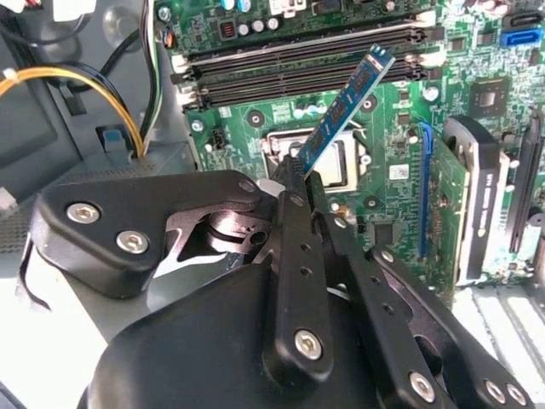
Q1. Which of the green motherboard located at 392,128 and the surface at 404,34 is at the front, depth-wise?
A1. the surface at 404,34

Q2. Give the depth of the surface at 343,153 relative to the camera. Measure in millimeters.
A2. 235 mm

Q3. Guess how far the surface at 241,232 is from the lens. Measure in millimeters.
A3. 116 mm

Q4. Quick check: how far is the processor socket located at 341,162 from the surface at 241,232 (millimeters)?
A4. 141 mm

